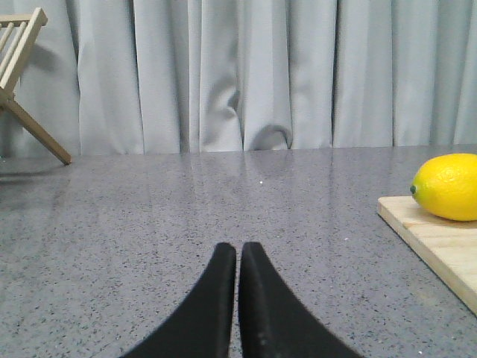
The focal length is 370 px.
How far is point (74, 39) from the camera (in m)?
0.70
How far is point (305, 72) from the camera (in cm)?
70.9
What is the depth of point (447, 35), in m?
0.70
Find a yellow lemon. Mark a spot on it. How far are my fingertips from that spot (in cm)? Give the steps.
Where the fingertips would meet: pixel (237, 268), depth ≈ 11.6 cm
Yellow lemon: pixel (444, 183), depth ≈ 33.5 cm
Ahead = object depth − fingertip depth = 33.5 − 11.6 = 21.9 cm
Right of the fingertips ≈ 18.6 cm
Down from the fingertips ≈ -1.6 cm
Total distance = √(ahead² + right² + down²) = √(21.9² + 18.6² + (-1.6)²) = 28.8 cm
